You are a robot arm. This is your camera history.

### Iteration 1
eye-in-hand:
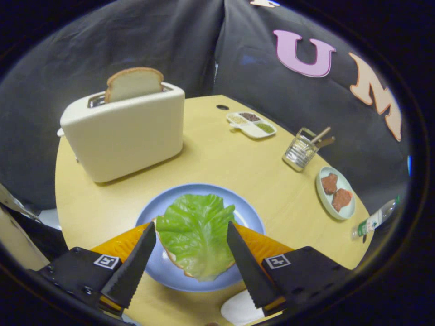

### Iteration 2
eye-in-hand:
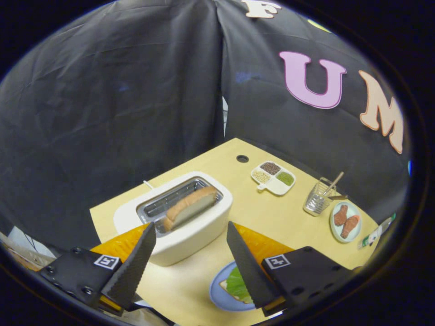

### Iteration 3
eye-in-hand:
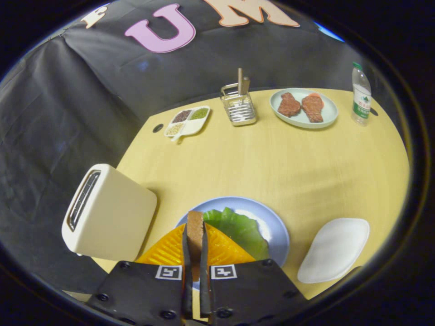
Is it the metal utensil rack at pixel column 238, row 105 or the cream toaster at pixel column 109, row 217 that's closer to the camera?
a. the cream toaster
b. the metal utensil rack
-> a.
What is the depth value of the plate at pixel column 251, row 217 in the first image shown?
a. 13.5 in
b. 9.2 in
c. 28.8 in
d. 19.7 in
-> b.
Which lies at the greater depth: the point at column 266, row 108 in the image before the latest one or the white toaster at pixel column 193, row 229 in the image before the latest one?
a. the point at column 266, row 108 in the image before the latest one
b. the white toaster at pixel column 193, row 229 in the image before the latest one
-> a.
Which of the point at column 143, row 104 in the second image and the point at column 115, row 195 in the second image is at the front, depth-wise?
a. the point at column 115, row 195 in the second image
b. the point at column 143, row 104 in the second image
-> b.
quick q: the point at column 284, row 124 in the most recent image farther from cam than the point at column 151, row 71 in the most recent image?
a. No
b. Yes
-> a.
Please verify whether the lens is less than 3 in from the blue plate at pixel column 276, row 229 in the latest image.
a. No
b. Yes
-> a.
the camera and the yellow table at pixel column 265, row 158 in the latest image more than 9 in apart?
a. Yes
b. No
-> a.
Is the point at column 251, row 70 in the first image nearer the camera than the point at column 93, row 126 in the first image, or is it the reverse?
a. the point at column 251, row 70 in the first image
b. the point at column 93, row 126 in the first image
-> b.
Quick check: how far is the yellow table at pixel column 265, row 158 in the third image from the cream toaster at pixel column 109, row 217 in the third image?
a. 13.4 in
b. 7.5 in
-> a.
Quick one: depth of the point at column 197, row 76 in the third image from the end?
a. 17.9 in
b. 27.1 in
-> b.
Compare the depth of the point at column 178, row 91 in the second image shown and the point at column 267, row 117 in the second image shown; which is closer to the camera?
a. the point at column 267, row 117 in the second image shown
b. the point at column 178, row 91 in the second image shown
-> b.
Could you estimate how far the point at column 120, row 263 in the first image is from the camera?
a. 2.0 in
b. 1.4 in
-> a.
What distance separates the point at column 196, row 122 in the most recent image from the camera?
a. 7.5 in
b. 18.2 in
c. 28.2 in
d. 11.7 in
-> b.
